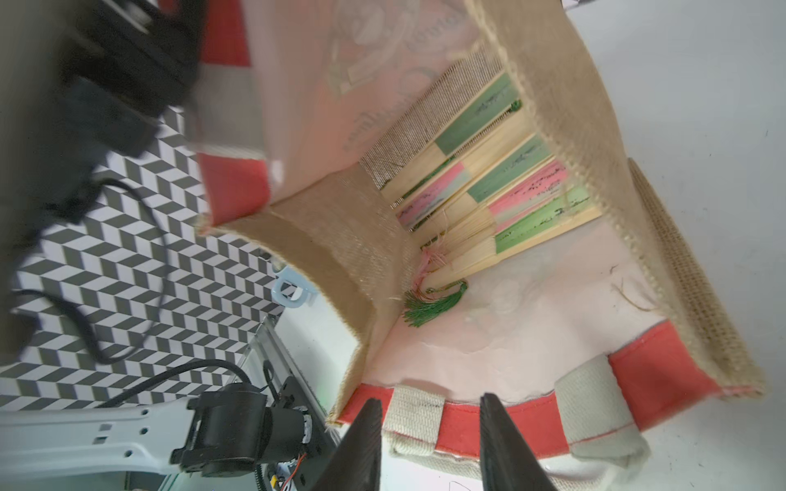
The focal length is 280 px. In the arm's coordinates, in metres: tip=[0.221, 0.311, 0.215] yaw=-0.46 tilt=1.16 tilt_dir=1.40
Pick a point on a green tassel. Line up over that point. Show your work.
Green tassel: pixel (421, 311)
Where the gripper would land: (535, 437)
Error right in the image ≈ -0.091 m
Error up in the image ≈ 0.120 m
Image right, in the arm's axes = (cos(yaw), sin(yaw)) = (cos(-0.46), sin(-0.46)) = (0.896, -0.444)
Image up, in the arm's axes = (-sin(yaw), cos(yaw)) = (0.444, 0.896)
Move = error right × image right + error up × image up = -0.091 × (0.896, -0.444) + 0.120 × (0.444, 0.896) = (-0.028, 0.148) m
New position = tip + move = (0.221, 0.311) + (-0.028, 0.148) = (0.193, 0.459) m
Distance to move = √((-0.028)² + 0.148²) = 0.151 m
Lined up before the move (within 0.02 m)? 0.151 ≥ 0.02, so no
